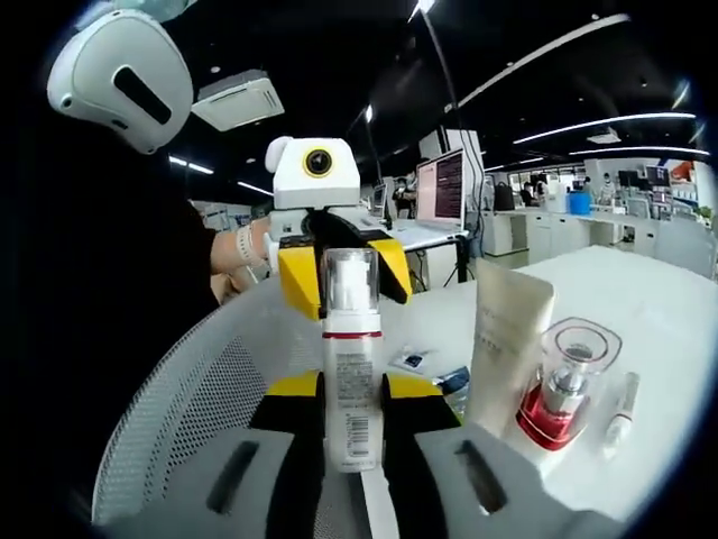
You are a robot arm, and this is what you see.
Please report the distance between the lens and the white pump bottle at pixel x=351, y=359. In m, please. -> It's roughly 0.10 m from the lens.
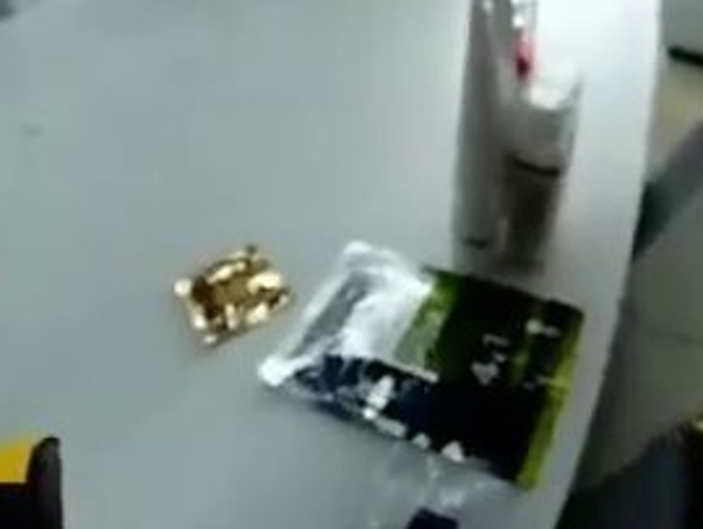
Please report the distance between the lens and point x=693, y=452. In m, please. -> It's roughly 0.10 m from the lens.
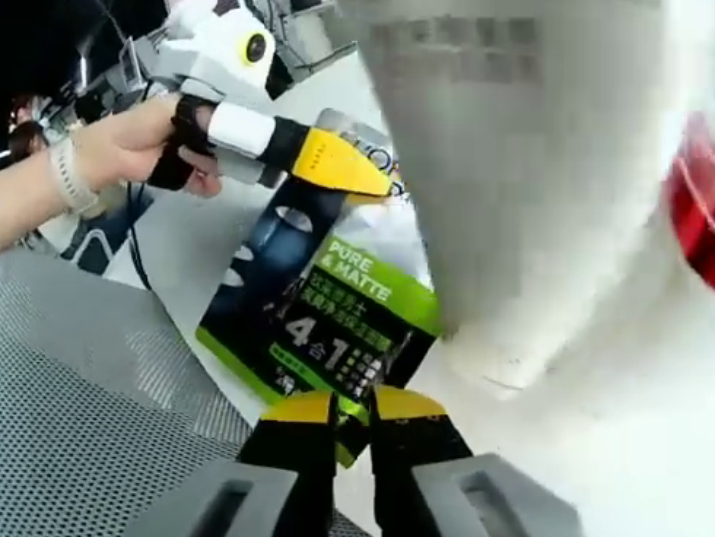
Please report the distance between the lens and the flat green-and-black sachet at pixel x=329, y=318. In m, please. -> It's roughly 0.14 m from the lens.
